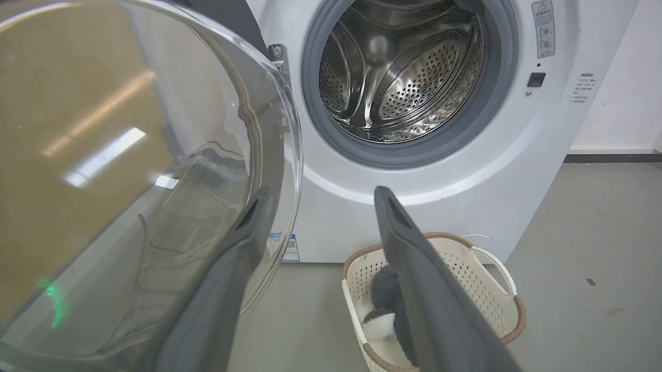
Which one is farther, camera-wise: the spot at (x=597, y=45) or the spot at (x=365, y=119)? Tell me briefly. The spot at (x=365, y=119) is more distant.
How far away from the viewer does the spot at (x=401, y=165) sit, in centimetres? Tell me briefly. Somewhere near 49.8 cm.
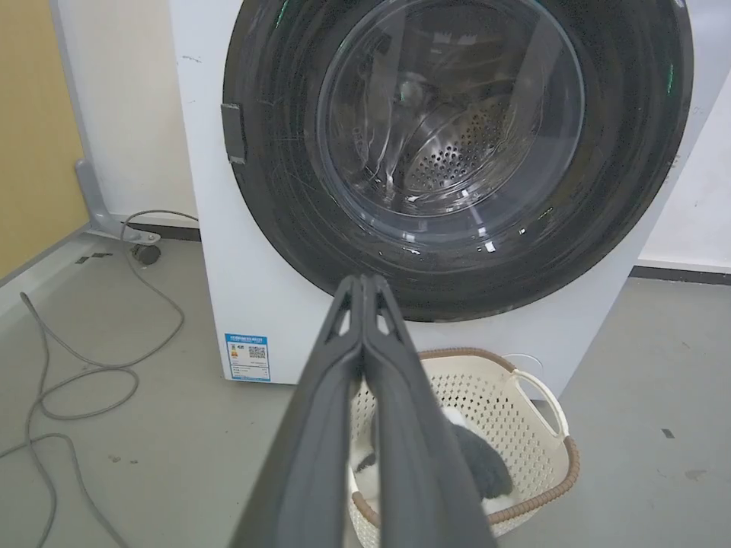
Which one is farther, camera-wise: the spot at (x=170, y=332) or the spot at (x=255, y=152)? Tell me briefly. The spot at (x=170, y=332) is more distant.
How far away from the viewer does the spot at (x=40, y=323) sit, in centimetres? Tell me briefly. Somewhere near 79.6 cm.
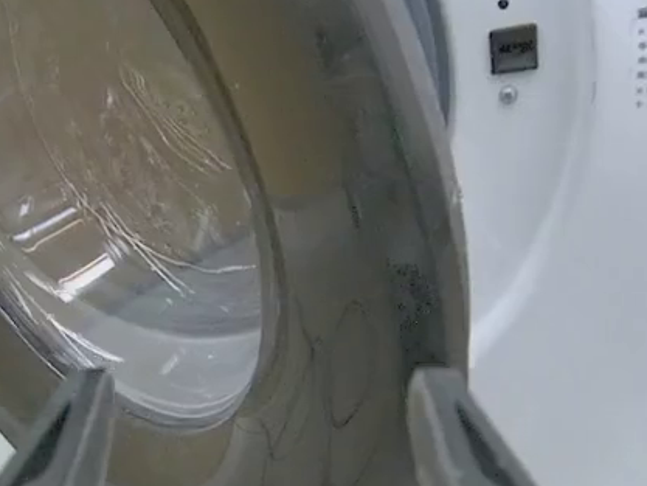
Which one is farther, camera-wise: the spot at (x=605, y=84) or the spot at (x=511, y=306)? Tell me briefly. The spot at (x=511, y=306) is more distant.
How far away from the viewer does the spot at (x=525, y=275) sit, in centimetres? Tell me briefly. Somewhere near 44.3 cm.
